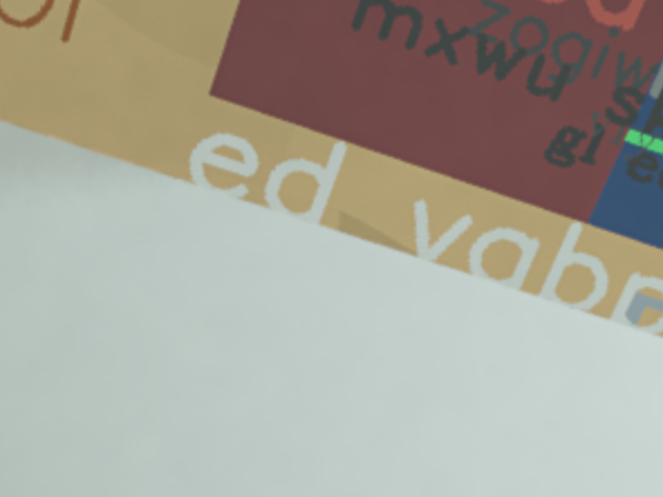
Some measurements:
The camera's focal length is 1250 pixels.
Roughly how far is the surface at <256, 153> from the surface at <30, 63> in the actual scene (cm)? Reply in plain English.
distance from the surface at <256, 153> to the surface at <30, 63> is roughly 7.1 cm
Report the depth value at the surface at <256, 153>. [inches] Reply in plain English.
In this image, the depth of the surface at <256, 153> is roughly 15.3 in.
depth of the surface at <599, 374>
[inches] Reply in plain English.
The camera is separated from the surface at <599, 374> by 56.7 in.
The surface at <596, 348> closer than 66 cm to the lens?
No
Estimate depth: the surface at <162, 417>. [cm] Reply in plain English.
The surface at <162, 417> appears at a camera distance of 150.5 cm.
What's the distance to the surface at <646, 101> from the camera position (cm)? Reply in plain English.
The range from the camera to the surface at <646, 101> is 37.2 cm.
